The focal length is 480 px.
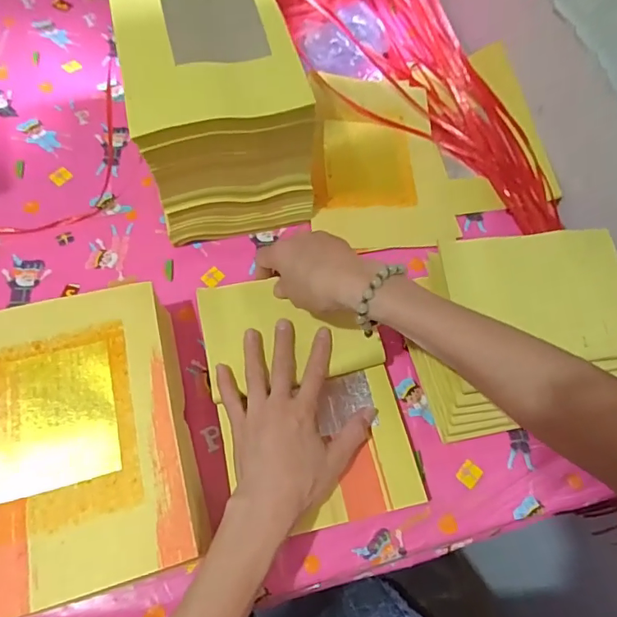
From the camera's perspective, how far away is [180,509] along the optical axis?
13.60 inches

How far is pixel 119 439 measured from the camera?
0.36m

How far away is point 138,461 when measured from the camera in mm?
355

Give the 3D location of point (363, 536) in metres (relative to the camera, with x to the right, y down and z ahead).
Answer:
(0.046, 0.192, 0.403)

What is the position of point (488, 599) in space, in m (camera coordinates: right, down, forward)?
(0.360, 0.581, 0.954)

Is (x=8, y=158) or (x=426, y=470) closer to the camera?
(x=426, y=470)

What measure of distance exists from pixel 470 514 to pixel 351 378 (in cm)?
15.7

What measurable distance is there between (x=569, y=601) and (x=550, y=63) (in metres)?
0.81

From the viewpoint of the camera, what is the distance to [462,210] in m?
0.56

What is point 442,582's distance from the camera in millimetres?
1057

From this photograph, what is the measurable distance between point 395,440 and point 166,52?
15.78 inches

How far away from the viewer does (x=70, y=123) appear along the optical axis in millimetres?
577

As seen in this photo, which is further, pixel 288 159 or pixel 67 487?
pixel 288 159

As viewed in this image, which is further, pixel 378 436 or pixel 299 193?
pixel 299 193

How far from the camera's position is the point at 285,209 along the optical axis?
1.670ft

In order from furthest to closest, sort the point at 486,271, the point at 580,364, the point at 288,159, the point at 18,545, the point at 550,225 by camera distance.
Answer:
the point at 550,225 → the point at 288,159 → the point at 486,271 → the point at 18,545 → the point at 580,364

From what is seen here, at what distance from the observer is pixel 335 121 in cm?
58.1

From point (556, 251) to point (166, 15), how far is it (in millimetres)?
424

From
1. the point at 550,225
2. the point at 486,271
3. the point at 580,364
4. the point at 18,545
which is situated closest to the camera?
the point at 580,364

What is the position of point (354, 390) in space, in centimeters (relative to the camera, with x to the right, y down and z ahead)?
(4.2, 7.7, 44.4)

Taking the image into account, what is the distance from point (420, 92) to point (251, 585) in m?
0.58

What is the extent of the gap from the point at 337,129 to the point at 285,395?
1.123 ft

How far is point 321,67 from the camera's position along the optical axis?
23.61 inches
